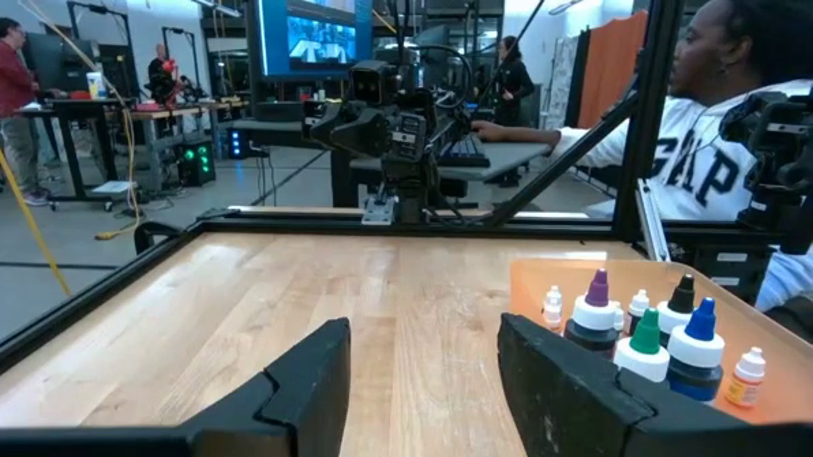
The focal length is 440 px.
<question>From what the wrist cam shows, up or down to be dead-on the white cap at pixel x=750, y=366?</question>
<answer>down</answer>
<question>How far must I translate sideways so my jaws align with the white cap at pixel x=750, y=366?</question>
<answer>right 25.6 cm</answer>
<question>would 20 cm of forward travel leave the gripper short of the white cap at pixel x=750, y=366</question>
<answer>no</answer>
